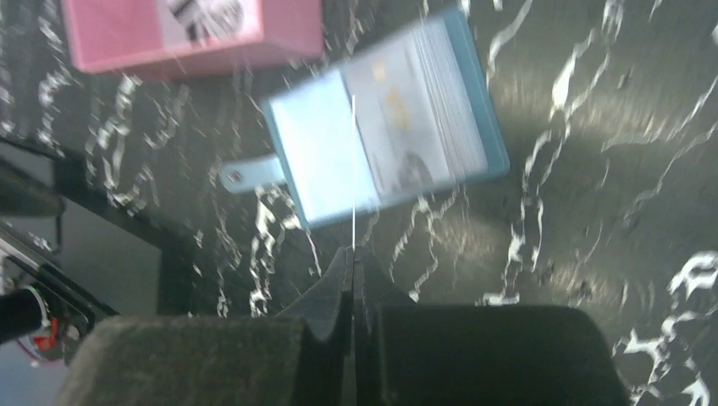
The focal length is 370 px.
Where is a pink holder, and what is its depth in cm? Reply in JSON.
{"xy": [125, 33], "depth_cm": 29.0}
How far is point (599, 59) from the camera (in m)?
0.198
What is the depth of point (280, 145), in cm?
27.7
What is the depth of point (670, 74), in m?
0.187
